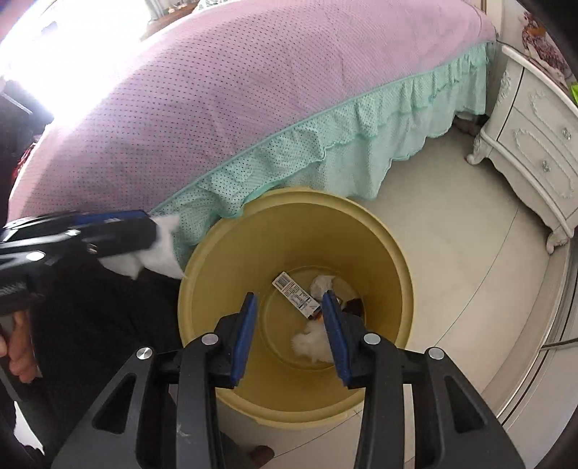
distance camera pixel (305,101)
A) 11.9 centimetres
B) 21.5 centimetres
B

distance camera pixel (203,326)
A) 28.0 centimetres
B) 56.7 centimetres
A

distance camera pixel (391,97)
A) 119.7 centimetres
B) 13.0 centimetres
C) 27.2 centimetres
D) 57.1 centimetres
C

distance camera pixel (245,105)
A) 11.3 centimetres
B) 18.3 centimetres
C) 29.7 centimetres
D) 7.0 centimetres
B

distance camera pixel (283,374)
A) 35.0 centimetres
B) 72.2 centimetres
A

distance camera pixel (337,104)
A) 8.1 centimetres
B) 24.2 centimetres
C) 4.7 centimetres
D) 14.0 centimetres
B

